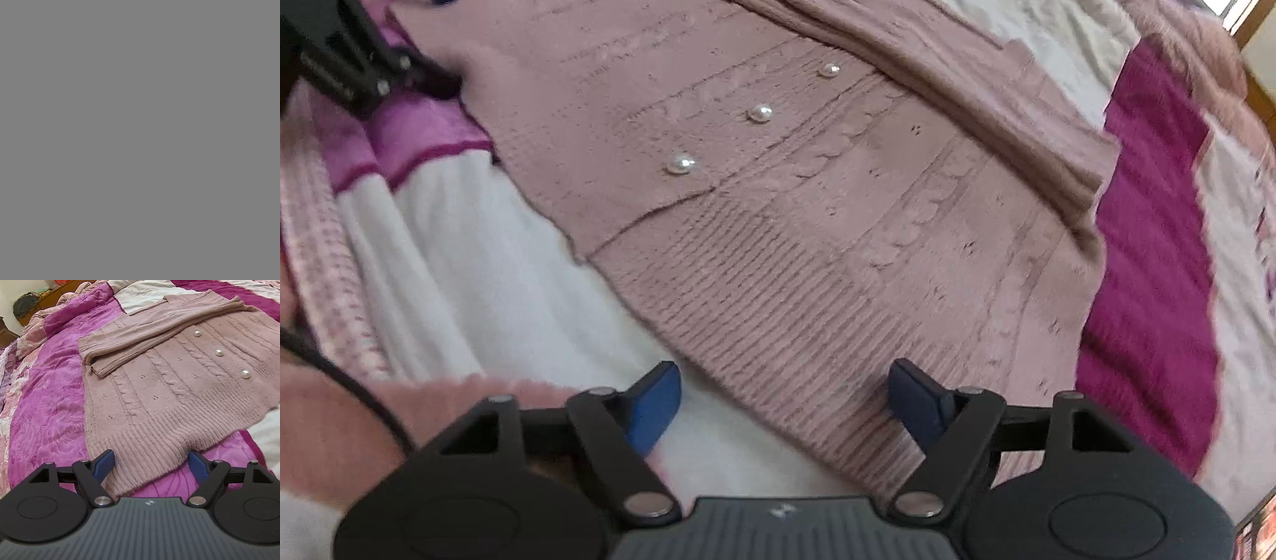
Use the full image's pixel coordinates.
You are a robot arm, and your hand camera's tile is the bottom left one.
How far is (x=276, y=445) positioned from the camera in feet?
0.38

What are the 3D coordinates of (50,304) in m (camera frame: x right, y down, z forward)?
(-1.340, -1.649, 1.604)

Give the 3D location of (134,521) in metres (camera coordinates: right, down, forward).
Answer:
(-0.002, 0.037, 0.050)

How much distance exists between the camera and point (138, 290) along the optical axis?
57.2 centimetres

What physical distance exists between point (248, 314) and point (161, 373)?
0.29 m

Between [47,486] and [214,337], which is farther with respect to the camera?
[214,337]

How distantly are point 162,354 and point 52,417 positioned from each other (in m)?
0.24

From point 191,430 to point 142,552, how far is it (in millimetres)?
139

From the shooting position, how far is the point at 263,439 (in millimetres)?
126

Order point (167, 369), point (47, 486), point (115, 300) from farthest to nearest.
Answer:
point (115, 300)
point (167, 369)
point (47, 486)

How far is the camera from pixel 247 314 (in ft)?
0.85

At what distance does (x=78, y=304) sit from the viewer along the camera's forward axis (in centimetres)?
58.7

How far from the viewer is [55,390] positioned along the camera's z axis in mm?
320

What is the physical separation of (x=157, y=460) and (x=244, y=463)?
0.273 ft

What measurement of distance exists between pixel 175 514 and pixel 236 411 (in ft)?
0.53

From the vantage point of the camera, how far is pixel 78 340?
39.9 cm

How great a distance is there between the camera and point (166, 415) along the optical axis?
19.0 centimetres

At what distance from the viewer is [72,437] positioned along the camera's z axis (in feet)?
0.73

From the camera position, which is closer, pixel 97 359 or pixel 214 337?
pixel 214 337

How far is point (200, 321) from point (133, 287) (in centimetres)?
55.9

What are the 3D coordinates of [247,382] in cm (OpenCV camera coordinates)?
(14.8, -5.2, 18.2)

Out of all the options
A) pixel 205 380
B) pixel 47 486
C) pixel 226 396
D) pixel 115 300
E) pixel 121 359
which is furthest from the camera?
pixel 115 300

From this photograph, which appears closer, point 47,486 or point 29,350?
point 47,486
